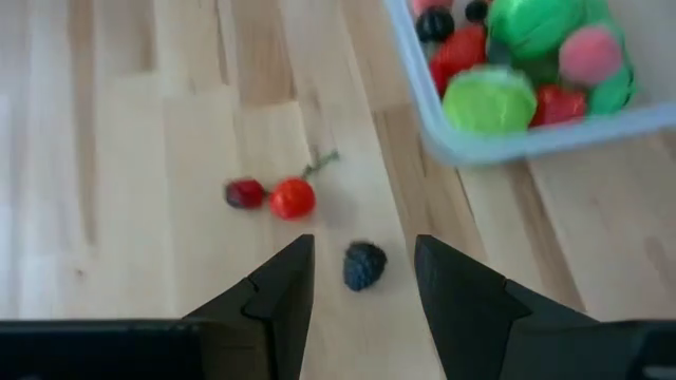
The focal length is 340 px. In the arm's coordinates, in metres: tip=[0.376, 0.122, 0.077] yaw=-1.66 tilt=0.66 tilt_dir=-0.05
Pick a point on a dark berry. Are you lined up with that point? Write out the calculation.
Dark berry: pixel (364, 265)
Spot straight below the gripper: (365, 270)
Offset right in the image ≈ -0.001 m
Offset up in the image ≈ 0.002 m
Image right, in the arm's axes = (cos(yaw), sin(yaw)) = (cos(-1.66), sin(-1.66)) = (-0.089, -0.996)
Image up, in the arm's axes = (-sin(yaw), cos(yaw)) = (0.996, -0.089)
Move = offset right * image right + offset up * image up = -0.001 * (-0.089, -0.996) + 0.002 * (0.996, -0.089) = (0.002, 0.001) m
Goal = tip + move = (0.376, 0.122) + (0.002, 0.001) = (0.378, 0.123) m
Length of the move = sqrt(0.002^2 + 0.001^2) = 0.002 m
Lined up (within 0.02 m)? 0.002 < 0.02, so yes
